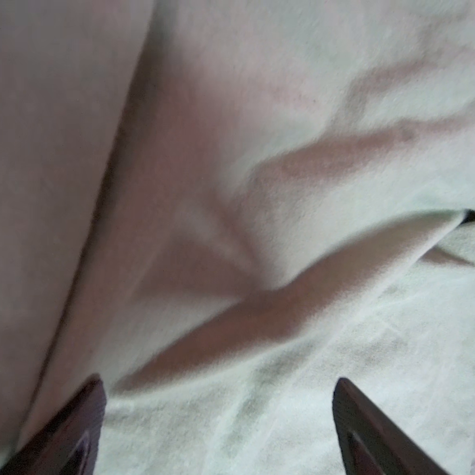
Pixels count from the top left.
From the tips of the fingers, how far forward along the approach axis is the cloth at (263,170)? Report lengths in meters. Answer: 0.047 meters more.
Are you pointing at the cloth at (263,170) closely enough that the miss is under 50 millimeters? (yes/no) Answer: No.
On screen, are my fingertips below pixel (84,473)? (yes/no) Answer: No.
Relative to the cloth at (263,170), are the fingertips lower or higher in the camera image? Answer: In the camera image, the fingertips appear lower than the cloth at (263,170).
